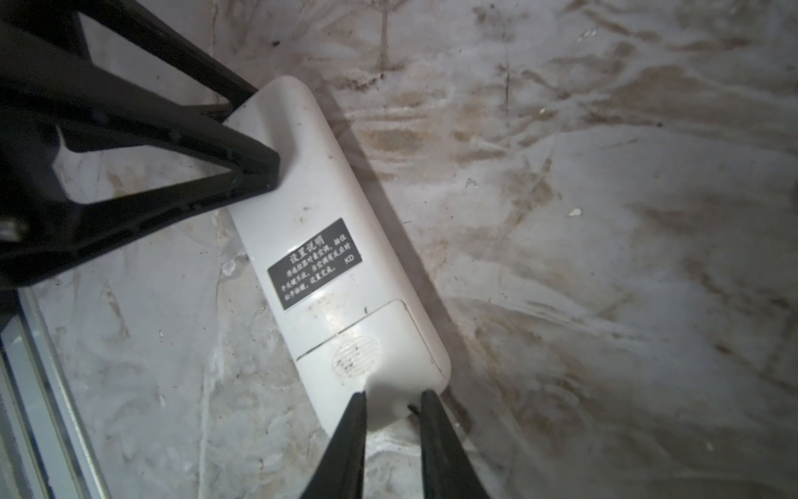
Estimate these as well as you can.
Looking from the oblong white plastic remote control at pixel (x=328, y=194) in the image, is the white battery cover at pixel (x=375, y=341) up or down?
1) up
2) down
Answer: 2
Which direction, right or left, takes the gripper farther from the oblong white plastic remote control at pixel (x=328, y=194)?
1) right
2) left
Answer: 1
